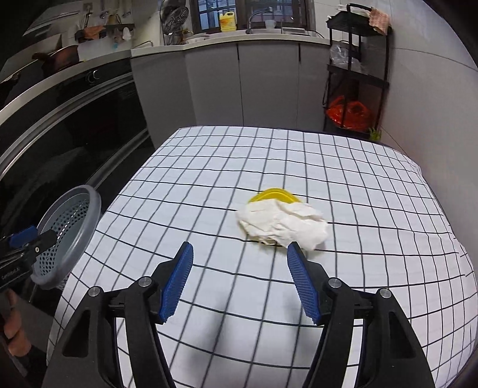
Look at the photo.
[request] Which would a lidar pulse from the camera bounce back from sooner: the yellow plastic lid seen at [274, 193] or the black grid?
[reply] the black grid
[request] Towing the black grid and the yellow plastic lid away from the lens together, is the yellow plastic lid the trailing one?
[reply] no
